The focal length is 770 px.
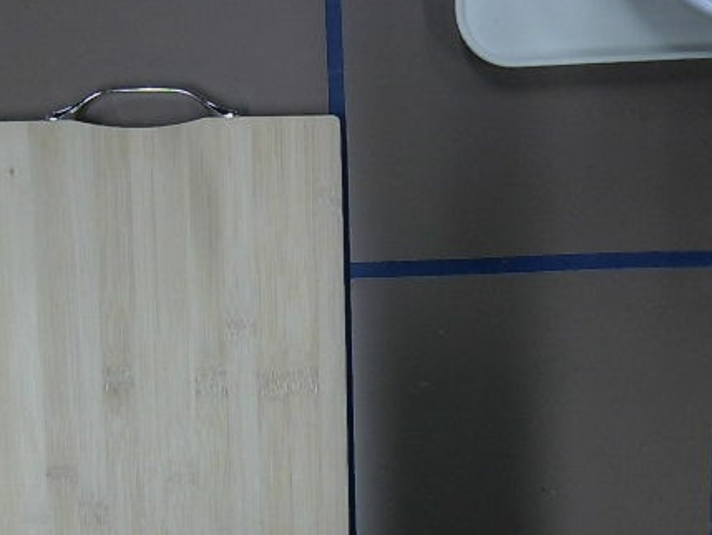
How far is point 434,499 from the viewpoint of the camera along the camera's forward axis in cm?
49.2

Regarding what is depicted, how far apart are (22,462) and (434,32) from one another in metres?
0.365

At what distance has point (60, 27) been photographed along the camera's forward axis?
46.3cm

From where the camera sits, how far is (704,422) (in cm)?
49.0

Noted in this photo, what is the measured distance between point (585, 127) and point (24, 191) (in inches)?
13.36

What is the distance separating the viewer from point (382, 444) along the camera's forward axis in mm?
488

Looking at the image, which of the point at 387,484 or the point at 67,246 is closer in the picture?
the point at 67,246

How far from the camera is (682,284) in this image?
0.482m

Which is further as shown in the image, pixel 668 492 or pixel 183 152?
pixel 668 492

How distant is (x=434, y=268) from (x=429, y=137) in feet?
0.264

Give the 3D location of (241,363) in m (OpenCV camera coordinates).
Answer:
(-0.070, 0.059, 0.470)

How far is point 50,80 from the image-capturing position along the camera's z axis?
46.5cm

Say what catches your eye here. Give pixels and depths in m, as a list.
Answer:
- board (145, 371): 0.469 m

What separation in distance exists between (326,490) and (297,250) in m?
0.152

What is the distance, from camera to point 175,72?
0.467 m

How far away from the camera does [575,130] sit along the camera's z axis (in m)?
0.473

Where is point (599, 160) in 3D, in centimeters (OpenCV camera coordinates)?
(14.9, -6.5, 47.5)
